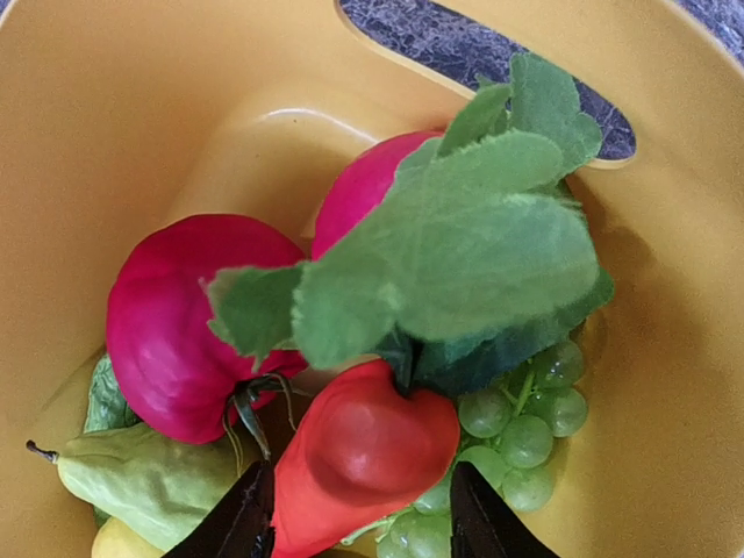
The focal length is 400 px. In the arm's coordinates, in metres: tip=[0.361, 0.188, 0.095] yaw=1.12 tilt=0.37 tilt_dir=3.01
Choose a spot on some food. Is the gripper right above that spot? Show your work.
Food: at (370, 448)
Spot straight below the gripper: (362, 482)
Error right in the picture ≈ 0.002 m
Error up in the picture ≈ 0.010 m
Picture right, in the arm's axes = (cos(yaw), sin(yaw)) = (cos(1.12), sin(1.12)) = (0.436, 0.900)
Picture up, in the arm's axes = (-sin(yaw), cos(yaw)) = (-0.900, 0.436)
Move = error right × picture right + error up × picture up = 0.002 × (0.436, 0.900) + 0.010 × (-0.900, 0.436) = (-0.008, 0.006) m
New position = tip + move = (0.361, 0.188) + (-0.008, 0.006) = (0.353, 0.194) m
Length of the move = √((-0.008)² + 0.006²) = 0.010 m
Lined up (within 0.02 m)? 0.010 < 0.02, so yes
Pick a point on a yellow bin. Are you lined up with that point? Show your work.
Yellow bin: at (151, 113)
Spot straight below the gripper: (362, 482)
Error right in the picture ≈ -0.074 m
Error up in the picture ≈ 0.106 m
Picture right, in the arm's axes = (cos(yaw), sin(yaw)) = (cos(1.12), sin(1.12)) = (0.436, 0.900)
Picture up, in the arm's axes = (-sin(yaw), cos(yaw)) = (-0.900, 0.436)
Move = error right × picture right + error up × picture up = -0.074 × (0.436, 0.900) + 0.106 × (-0.900, 0.436) = (-0.128, -0.020) m
New position = tip + move = (0.361, 0.188) + (-0.128, -0.020) = (0.233, 0.168) m
Length of the move = √((-0.128)² + (-0.020)²) = 0.130 m
Lined up (within 0.02 m)? 0.130 ≥ 0.02, so no
